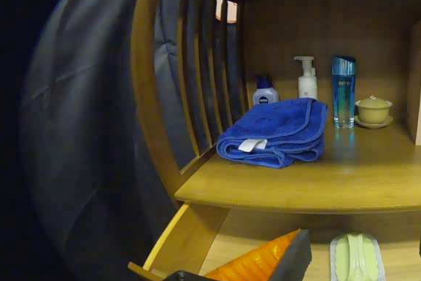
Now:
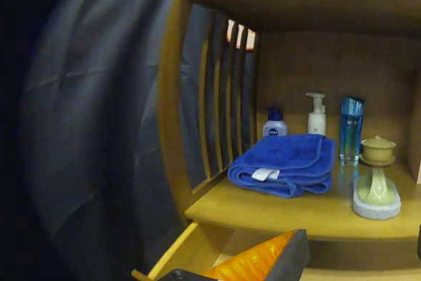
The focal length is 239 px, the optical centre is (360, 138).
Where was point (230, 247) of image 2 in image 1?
[226, 228]
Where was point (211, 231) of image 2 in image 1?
[202, 211]
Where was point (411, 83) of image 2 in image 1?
[405, 40]
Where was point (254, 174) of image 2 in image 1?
[241, 146]
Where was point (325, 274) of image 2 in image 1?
[321, 249]
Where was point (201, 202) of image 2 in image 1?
[190, 182]
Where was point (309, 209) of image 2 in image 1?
[301, 179]
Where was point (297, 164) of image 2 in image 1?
[285, 131]
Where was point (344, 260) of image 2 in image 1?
[343, 231]
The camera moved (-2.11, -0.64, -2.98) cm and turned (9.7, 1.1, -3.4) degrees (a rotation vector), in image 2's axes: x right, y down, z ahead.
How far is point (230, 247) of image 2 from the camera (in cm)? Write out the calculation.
Match in image 1: (226, 228)
Lens distortion: too large to triangulate
Estimated depth ≈ 37.1 cm
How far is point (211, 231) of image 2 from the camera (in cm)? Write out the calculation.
Match in image 1: (202, 211)
Lens distortion: too large to triangulate
Estimated depth ≈ 32.7 cm
